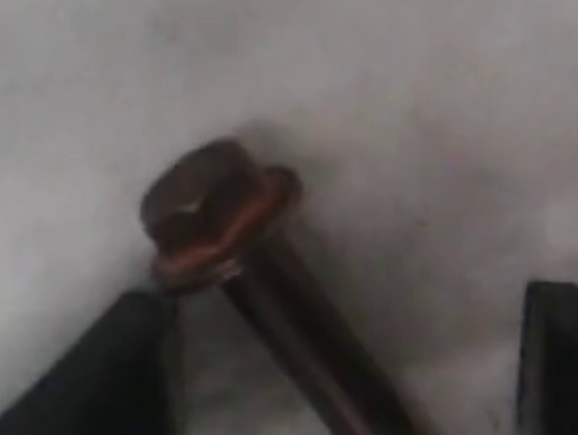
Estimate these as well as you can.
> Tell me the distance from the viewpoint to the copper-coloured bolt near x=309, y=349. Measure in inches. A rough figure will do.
The depth is 5 in.
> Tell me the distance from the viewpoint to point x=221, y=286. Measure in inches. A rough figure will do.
The depth is 5 in.
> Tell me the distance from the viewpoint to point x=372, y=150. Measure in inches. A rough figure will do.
The depth is 5 in.
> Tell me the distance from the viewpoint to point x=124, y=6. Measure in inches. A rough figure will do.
The depth is 5 in.
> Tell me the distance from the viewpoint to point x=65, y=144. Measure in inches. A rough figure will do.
The depth is 5 in.
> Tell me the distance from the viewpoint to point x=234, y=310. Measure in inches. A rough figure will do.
The depth is 5 in.
